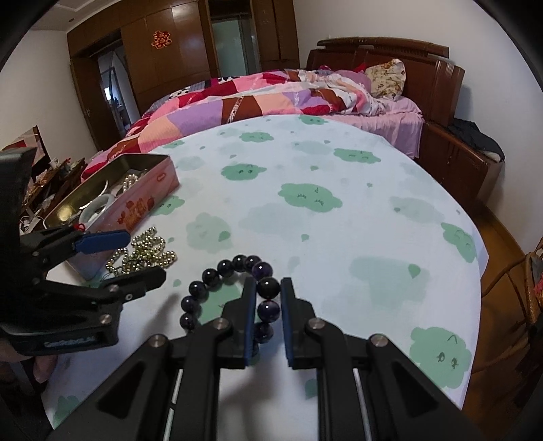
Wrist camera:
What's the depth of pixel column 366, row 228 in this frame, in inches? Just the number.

7.0

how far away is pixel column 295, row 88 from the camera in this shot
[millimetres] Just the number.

945

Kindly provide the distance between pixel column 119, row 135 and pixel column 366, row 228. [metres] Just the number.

4.418

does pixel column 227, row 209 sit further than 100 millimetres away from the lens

Yes.

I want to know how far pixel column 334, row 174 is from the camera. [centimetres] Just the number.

24.2

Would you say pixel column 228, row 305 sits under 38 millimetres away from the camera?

No.

